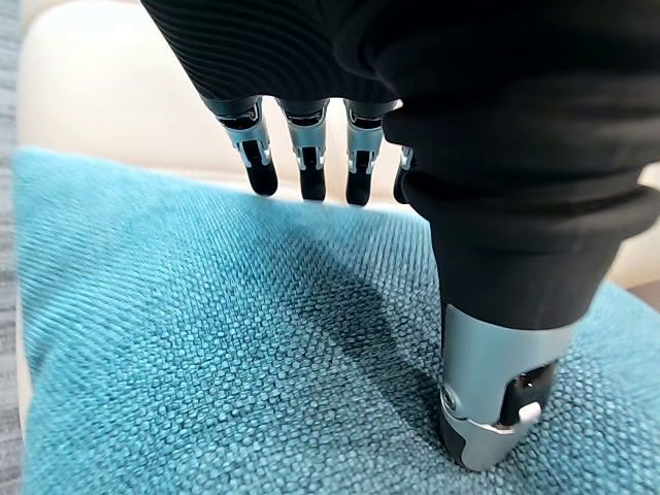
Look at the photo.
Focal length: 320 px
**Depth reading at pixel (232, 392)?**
roughly 0.094 m

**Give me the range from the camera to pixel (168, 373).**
roughly 0.096 m

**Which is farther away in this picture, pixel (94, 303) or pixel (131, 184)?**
pixel (131, 184)

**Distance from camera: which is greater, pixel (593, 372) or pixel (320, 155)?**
pixel (320, 155)

